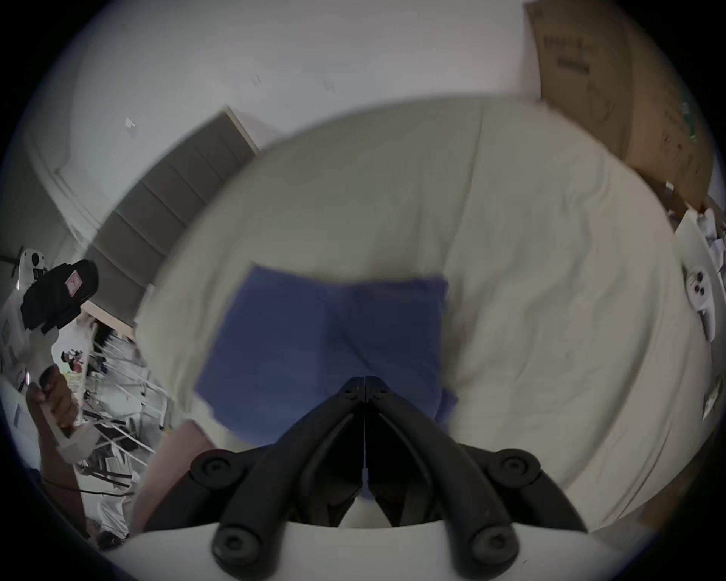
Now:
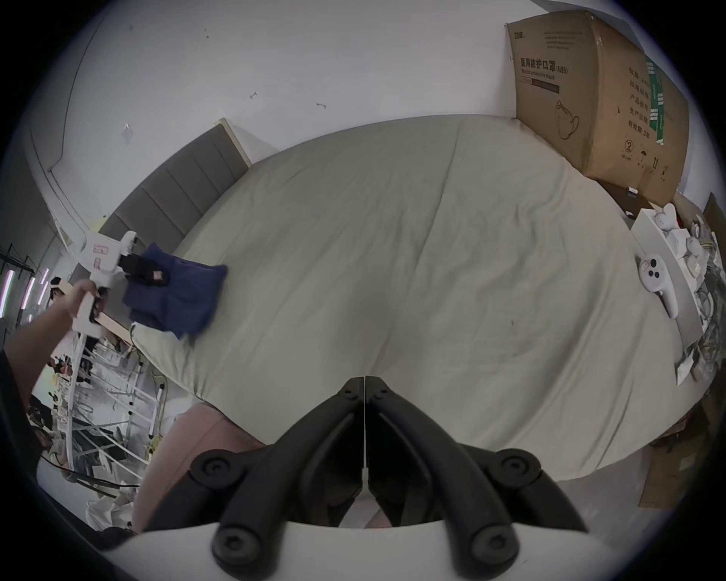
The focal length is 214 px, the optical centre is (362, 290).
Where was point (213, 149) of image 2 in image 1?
[216, 137]
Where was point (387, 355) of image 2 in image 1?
hidden
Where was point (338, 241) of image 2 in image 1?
[341, 233]
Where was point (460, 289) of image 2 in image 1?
[501, 306]
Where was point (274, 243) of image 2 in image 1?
[268, 236]
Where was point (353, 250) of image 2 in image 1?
[359, 246]
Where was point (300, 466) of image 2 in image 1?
on the gripper
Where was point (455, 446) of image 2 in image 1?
on the gripper
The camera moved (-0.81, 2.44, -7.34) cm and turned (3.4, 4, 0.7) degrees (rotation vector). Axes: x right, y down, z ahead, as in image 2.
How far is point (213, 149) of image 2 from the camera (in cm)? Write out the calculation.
Match in image 1: (216, 137)
Lens distortion: too large to triangulate
Depth ≈ 81.1 cm
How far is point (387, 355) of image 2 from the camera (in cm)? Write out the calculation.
Match in image 1: hidden, so can't triangulate
Depth ≈ 23.0 cm
